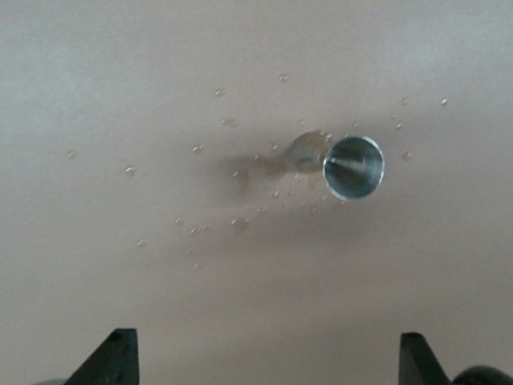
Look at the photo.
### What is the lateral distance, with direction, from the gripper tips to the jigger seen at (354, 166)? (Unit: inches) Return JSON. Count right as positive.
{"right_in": 2.1}

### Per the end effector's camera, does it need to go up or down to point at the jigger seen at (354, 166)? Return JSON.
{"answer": "up"}

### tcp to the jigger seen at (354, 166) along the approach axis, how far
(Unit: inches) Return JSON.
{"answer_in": 7.1}

